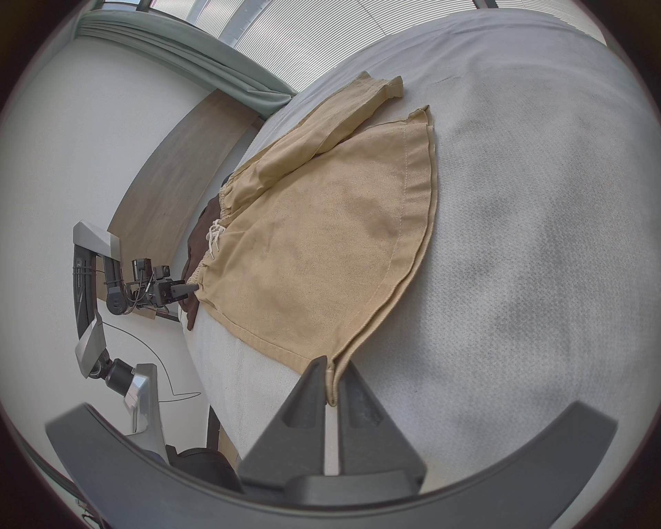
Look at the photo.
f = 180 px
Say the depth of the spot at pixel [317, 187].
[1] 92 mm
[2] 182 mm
[2]

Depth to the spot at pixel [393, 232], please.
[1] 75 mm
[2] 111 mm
[2]

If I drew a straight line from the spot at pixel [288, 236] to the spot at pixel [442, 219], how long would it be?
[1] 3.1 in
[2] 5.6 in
[2]

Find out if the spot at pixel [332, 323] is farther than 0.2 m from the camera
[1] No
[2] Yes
[1]

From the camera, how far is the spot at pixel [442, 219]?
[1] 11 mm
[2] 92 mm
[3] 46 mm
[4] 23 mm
[2]

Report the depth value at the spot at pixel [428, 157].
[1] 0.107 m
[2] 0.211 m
[1]

